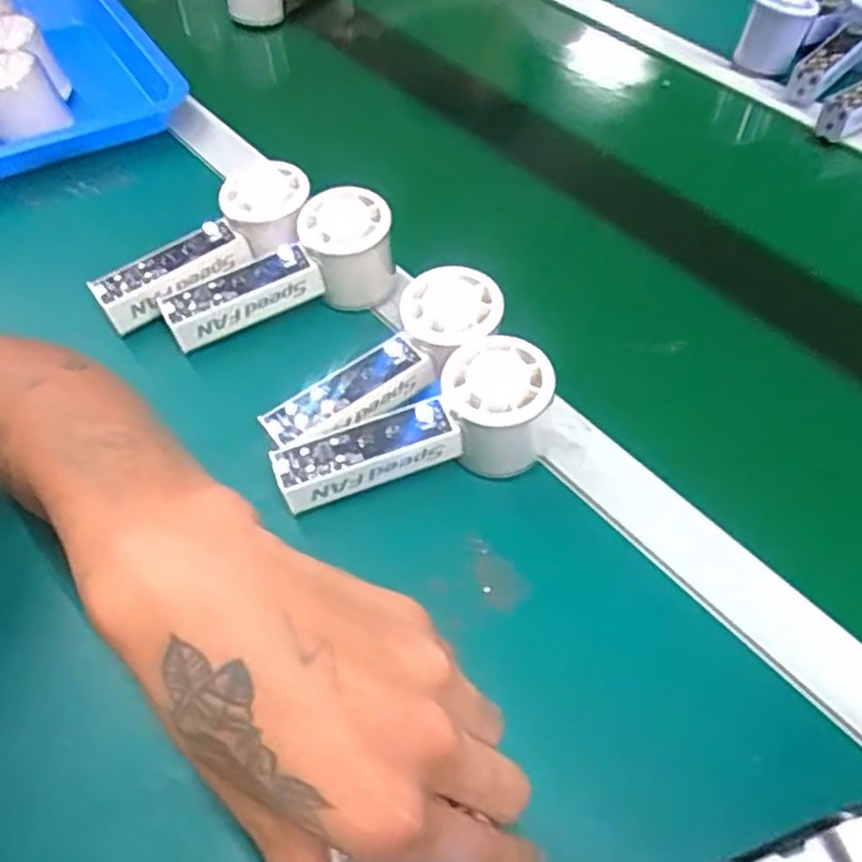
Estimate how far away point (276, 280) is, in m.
0.444
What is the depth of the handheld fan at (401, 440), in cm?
40.0
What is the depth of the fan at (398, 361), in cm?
41.7
